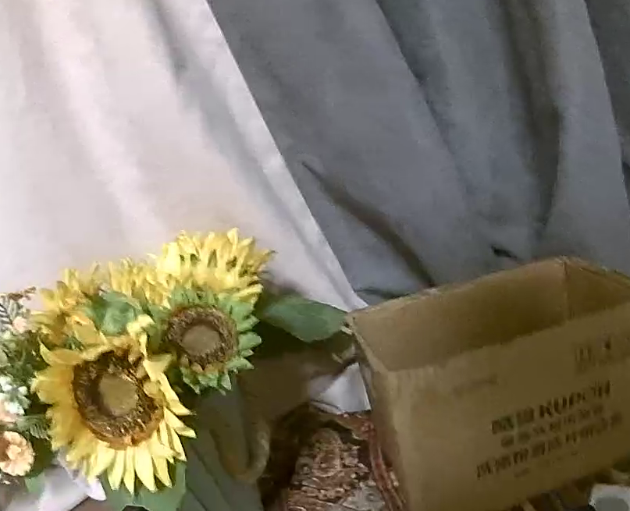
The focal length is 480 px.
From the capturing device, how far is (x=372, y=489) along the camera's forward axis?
0.39m

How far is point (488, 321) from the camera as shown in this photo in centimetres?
43.8

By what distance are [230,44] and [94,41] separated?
142mm

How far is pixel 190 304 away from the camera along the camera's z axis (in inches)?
11.31

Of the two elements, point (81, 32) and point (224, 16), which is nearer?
point (81, 32)

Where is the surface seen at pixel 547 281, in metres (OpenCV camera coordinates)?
(0.228, 0.017, 0.435)

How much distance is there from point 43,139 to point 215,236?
22.2 centimetres

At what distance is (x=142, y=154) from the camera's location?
0.43 meters

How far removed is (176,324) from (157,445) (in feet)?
0.24

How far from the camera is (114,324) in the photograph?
0.25 metres

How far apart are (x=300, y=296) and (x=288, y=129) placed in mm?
174

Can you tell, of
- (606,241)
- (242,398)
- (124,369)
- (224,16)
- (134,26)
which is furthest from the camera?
(224,16)

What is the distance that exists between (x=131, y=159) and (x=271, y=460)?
332mm

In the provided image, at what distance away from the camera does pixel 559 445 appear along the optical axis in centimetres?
30.7

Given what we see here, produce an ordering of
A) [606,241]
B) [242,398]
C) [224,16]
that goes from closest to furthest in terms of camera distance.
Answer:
[242,398]
[606,241]
[224,16]

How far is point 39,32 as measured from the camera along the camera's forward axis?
1.289 ft

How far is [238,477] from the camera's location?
33.1cm

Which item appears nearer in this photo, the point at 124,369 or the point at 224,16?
the point at 124,369

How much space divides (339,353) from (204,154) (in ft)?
0.79

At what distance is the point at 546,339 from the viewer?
0.942ft

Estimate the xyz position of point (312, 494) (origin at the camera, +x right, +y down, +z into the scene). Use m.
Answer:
(-0.005, 0.224, 0.414)

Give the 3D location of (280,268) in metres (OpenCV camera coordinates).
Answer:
(-0.032, 0.012, 0.457)
